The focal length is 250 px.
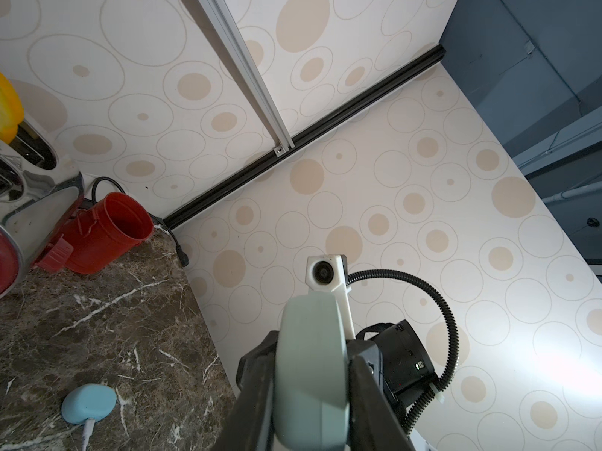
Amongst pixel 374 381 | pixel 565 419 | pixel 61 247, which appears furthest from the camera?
pixel 565 419

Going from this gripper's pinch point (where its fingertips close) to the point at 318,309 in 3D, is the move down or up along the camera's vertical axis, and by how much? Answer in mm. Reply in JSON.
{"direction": "up", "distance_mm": 21}

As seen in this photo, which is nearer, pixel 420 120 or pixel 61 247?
pixel 61 247

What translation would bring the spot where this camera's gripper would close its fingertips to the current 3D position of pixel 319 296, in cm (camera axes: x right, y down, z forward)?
(0.5, -2.4, 0.3)

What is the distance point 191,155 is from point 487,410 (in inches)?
36.76

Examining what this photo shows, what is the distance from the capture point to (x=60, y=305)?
1.308 ft

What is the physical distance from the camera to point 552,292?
604 millimetres

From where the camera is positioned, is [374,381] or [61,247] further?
[61,247]

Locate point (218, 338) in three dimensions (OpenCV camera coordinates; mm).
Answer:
(-243, 315, 758)

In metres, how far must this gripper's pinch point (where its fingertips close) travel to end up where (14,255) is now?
0.270

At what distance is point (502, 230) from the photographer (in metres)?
0.640

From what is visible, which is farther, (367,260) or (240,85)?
(367,260)

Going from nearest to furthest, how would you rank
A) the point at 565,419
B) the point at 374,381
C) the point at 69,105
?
the point at 374,381 → the point at 69,105 → the point at 565,419

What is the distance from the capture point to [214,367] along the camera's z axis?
2.097 feet

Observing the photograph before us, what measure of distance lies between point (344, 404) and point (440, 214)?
27.87 inches

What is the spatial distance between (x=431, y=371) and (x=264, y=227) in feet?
1.919

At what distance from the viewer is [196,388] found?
557 millimetres

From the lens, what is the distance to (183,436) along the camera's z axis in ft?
1.549

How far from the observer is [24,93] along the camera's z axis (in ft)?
1.218

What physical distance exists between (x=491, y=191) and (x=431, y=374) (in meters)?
0.585

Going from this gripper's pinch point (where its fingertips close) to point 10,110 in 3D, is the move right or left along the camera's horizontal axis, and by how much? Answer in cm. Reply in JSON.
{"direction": "left", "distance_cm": 25.7}

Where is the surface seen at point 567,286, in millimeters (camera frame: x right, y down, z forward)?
(654, 140, 598)

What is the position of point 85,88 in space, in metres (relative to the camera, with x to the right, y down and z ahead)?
(-0.333, -0.199, 0.400)

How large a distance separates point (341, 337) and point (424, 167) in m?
0.725

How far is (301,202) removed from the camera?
0.758 meters

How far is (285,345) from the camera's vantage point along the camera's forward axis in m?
0.085

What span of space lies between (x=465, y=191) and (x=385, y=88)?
351 mm
